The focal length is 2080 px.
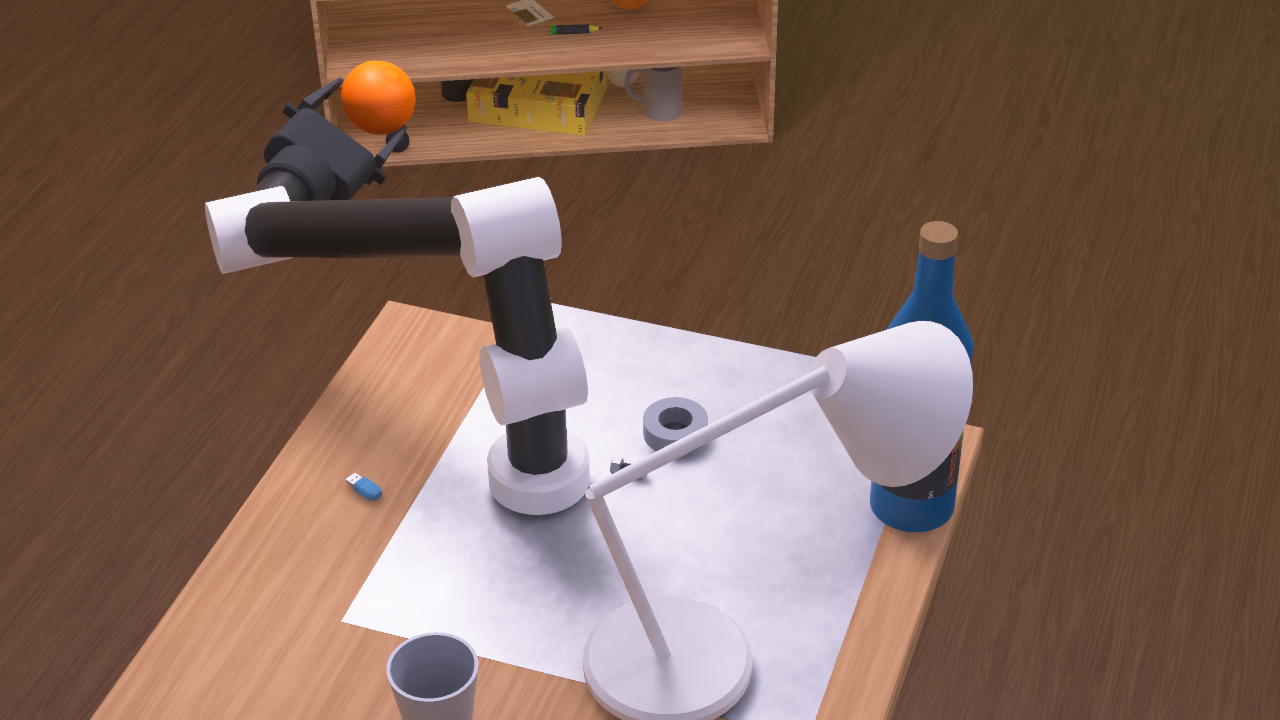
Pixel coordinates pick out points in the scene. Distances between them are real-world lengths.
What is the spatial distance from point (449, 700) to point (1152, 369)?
1929 millimetres

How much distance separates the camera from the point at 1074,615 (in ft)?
9.395

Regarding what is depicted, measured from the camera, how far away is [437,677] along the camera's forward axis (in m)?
1.673

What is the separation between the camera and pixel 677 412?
76.78 inches

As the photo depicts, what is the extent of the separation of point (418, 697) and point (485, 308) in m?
1.835

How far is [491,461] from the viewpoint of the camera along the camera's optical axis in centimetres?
186.8

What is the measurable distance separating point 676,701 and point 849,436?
0.262m

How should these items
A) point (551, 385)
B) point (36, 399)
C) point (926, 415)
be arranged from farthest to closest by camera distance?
1. point (36, 399)
2. point (551, 385)
3. point (926, 415)

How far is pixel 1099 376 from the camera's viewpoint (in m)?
3.253

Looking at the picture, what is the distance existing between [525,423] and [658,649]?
0.246 metres

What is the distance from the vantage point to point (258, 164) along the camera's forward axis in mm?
3729

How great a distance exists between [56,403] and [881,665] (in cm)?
187.9

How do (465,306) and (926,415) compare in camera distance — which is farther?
(465,306)

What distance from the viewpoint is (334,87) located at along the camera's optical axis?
2205 millimetres

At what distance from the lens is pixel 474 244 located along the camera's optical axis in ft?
5.689

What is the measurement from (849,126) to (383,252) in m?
2.059

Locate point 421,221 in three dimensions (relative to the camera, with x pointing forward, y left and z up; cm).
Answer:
(181.2, 19.0, 12.0)

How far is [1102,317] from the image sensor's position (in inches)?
132.50

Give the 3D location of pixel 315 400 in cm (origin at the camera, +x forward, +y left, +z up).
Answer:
(322.9, 50.3, -6.3)

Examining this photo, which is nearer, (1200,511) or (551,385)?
(551,385)

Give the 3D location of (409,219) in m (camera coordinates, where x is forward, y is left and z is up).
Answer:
(1.823, 0.202, 0.123)

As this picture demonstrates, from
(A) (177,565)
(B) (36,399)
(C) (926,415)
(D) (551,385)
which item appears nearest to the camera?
(C) (926,415)
